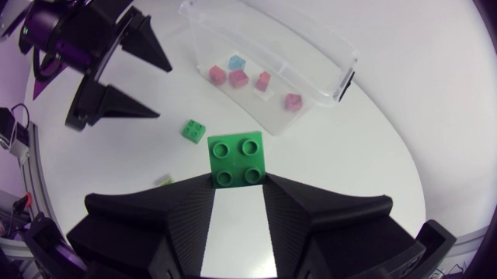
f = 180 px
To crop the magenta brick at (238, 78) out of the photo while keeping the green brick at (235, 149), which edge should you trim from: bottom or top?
top
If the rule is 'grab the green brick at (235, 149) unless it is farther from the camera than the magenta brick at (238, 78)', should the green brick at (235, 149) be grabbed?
yes
